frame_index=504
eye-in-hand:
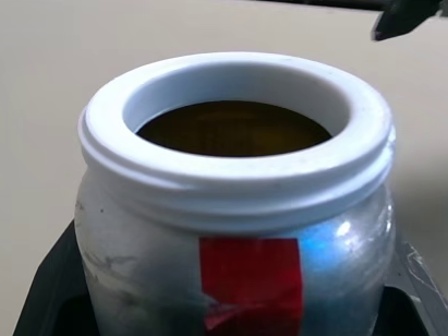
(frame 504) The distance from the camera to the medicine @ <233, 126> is 10 cm.
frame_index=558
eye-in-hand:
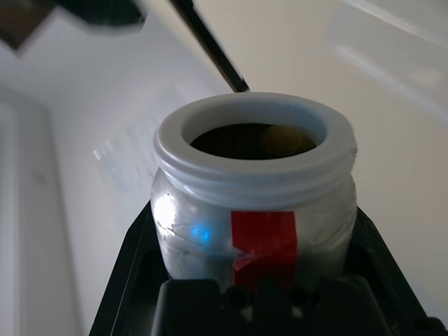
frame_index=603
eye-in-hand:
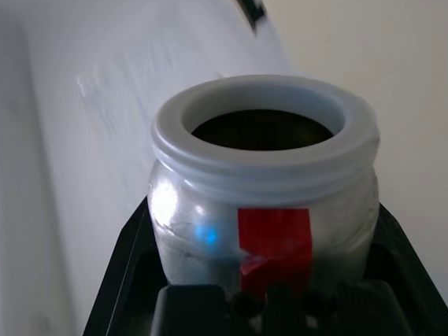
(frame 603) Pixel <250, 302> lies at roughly 6 cm from the camera.
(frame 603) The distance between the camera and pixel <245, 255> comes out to 7 cm.
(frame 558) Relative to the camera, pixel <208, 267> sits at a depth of 7 cm.
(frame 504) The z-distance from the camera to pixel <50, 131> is 36 cm.
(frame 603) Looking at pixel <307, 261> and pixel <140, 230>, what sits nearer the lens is pixel <307, 261>.
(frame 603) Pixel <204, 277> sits 8 cm from the camera.
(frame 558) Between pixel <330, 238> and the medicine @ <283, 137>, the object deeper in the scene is the medicine @ <283, 137>.
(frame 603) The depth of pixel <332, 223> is 7 cm.
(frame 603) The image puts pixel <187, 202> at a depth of 7 cm.
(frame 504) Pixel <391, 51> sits 54 cm from the camera.
